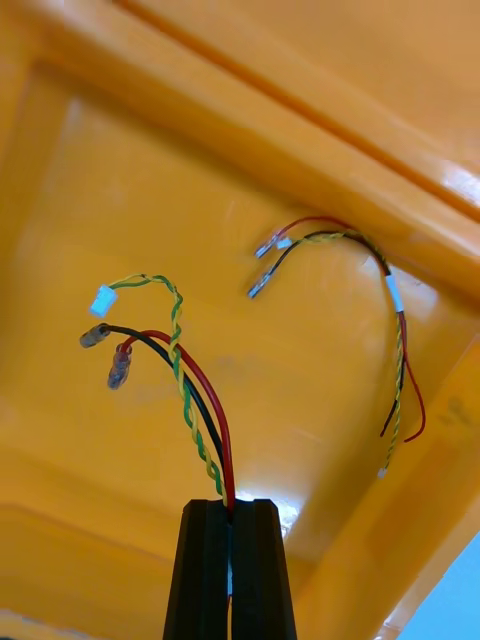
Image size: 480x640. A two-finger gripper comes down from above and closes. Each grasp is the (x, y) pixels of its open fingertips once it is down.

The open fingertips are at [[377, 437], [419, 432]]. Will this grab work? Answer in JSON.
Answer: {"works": false, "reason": "slips"}

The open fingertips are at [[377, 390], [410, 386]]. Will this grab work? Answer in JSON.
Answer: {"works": true}

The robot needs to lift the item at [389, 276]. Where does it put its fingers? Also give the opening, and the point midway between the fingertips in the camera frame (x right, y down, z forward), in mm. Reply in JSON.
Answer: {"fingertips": [[376, 383], [420, 377]], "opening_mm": 29, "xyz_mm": [109, 40, 256]}

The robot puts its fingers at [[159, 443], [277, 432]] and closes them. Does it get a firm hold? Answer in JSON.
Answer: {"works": true}

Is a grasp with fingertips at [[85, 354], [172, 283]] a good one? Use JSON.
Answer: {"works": false, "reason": "slips"}

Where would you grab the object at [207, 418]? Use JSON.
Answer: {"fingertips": [[108, 361], [232, 344]]}

